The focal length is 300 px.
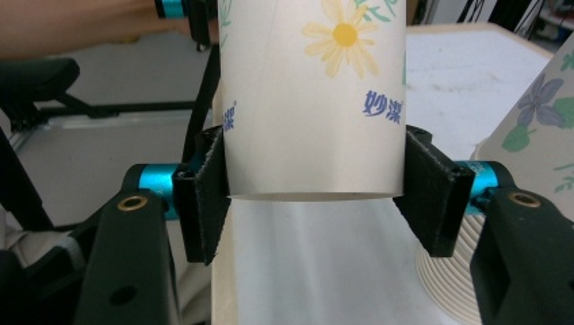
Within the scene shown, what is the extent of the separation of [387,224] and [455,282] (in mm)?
72

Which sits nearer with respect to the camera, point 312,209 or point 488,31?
point 312,209

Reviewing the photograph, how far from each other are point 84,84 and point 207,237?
6.105 ft

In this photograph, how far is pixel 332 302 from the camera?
0.632ft

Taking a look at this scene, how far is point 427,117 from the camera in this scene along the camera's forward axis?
1.128ft

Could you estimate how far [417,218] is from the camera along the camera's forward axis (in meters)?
0.085

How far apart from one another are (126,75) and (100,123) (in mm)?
425

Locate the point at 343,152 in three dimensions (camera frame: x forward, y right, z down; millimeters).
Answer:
(72, 14, -2)

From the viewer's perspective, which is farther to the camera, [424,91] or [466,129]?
[424,91]

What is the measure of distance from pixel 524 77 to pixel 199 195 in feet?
1.675

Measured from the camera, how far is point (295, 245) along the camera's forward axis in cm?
22.3

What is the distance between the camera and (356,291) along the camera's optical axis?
19.7 centimetres

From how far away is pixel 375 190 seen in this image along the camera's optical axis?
0.076 metres

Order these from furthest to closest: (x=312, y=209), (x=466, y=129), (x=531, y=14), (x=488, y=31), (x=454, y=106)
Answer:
(x=531, y=14), (x=488, y=31), (x=454, y=106), (x=466, y=129), (x=312, y=209)

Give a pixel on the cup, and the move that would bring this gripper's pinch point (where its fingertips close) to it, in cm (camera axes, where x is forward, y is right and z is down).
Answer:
(314, 102), offset (-4.0, -0.2, -2.1)

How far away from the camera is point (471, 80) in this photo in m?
0.407

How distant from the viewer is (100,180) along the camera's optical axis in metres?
1.085

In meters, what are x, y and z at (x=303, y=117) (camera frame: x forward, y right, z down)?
(0.073, 0.004, -0.011)
